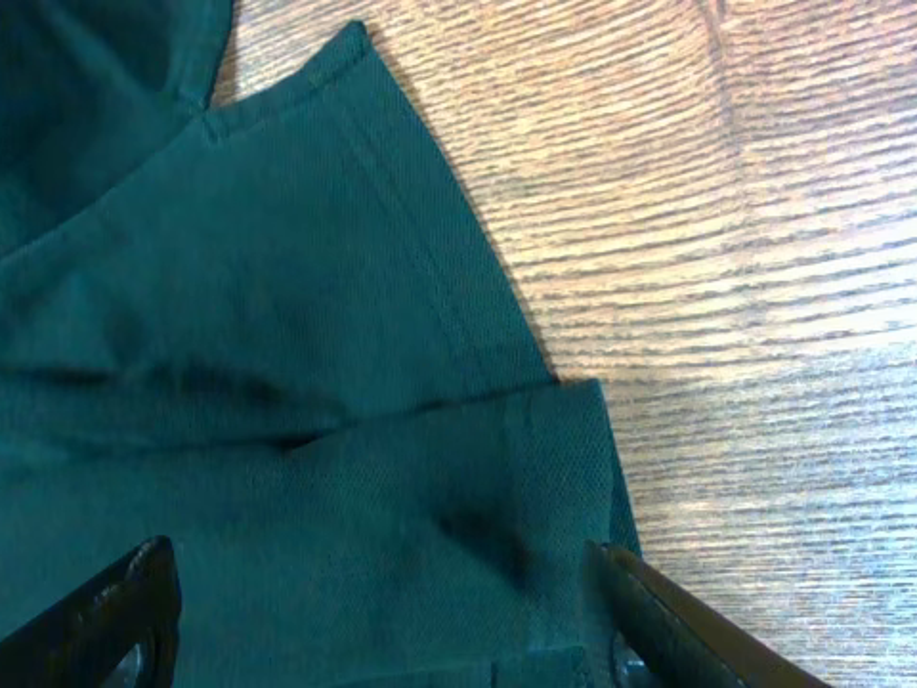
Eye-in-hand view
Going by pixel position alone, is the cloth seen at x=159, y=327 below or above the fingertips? above
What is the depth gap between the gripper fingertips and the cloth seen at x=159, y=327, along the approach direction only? 86 mm
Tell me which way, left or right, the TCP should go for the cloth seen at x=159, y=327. left
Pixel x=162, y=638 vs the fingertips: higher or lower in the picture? lower
